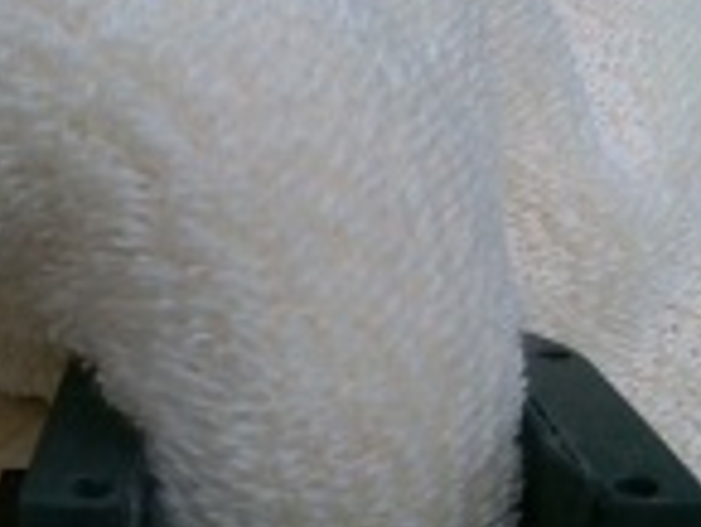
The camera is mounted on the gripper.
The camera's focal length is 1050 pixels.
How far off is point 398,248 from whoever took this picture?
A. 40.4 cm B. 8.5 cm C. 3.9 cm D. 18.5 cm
B
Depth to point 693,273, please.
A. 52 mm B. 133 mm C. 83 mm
B
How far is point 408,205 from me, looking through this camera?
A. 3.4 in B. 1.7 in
A
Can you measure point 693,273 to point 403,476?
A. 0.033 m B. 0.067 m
B
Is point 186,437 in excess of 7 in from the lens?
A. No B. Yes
A
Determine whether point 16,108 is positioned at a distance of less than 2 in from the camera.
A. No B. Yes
A
